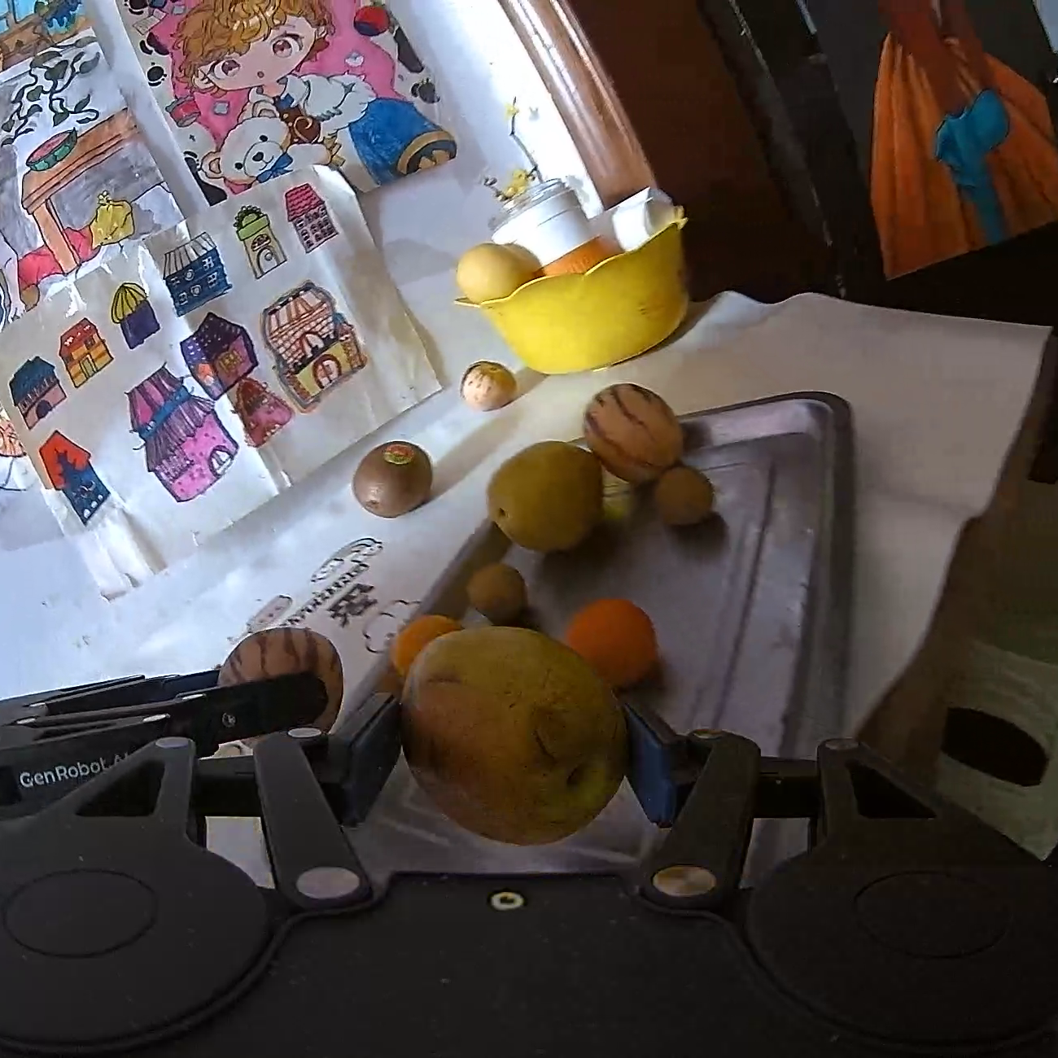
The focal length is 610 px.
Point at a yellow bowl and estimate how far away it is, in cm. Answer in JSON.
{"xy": [602, 317], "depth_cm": 45.0}
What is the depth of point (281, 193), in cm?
44.3
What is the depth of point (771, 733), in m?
0.173
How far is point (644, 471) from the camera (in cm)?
30.7
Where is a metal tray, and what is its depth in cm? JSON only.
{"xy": [746, 592], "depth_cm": 23.0}
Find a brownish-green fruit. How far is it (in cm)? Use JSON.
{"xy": [511, 729], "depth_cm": 11.0}
